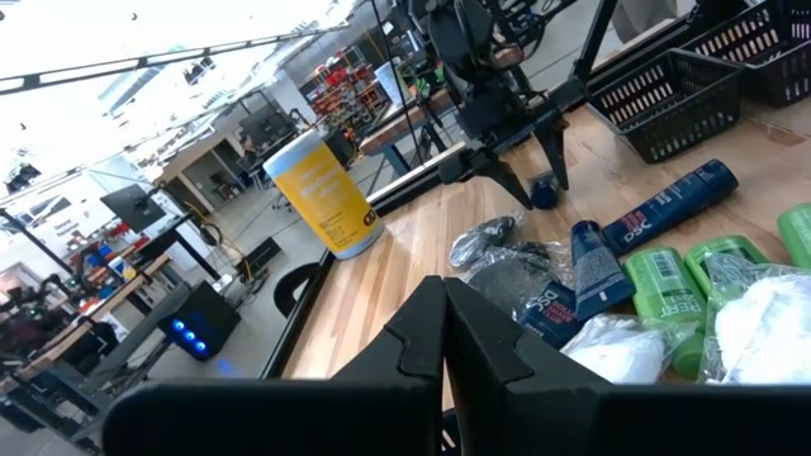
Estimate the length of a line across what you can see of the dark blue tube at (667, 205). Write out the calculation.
True span ≈ 2.8 cm
Opposite edges: (660, 193), (678, 222)
Span in pixels = √((678 - 660)² + (222 - 193)²) = 34 px
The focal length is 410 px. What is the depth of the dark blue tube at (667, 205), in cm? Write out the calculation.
Distance from the camera = focal length × true span / span in pixels = 410 × 2.8 / 34 = 33.8 cm
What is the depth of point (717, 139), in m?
0.40
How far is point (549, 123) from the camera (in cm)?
43.4
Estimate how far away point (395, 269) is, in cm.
58.7
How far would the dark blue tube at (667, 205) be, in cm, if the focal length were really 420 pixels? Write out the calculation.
Distance from the camera = focal length × true span / span in pixels = 420 × 2.8 / 34 = 34.6 cm
